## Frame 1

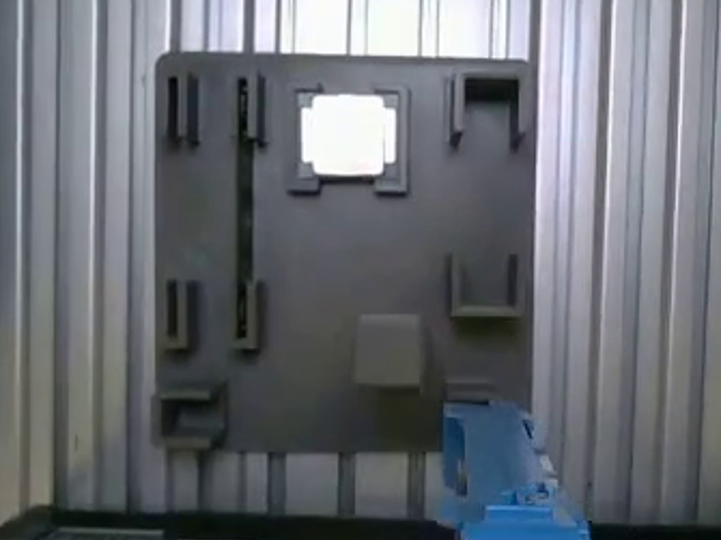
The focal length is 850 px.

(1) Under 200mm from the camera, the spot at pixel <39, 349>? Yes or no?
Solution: no
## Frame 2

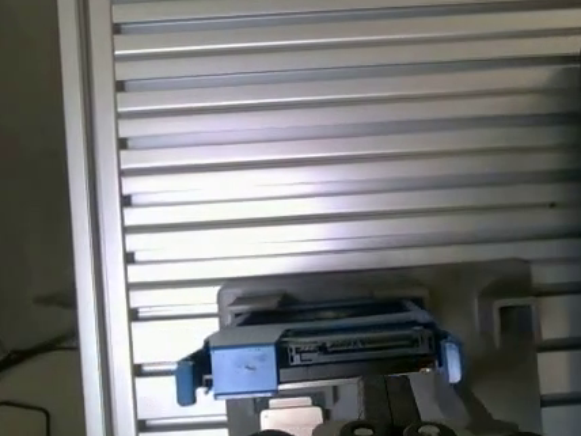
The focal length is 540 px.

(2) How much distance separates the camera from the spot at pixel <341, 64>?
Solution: 370mm
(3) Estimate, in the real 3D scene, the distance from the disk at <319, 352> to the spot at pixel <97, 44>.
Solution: 286mm
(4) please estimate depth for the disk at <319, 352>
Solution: 218mm
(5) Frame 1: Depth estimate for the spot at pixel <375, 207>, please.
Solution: 467mm
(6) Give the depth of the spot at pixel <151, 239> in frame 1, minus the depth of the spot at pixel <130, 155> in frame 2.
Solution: 91mm
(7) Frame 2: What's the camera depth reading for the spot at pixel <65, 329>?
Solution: 1255mm
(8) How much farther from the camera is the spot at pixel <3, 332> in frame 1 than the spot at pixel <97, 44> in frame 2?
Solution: 94mm
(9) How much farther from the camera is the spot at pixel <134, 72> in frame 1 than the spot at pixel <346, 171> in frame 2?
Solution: 114mm
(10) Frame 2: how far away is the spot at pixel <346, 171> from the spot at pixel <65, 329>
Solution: 1078mm
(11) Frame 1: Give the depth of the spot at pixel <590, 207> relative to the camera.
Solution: 466mm
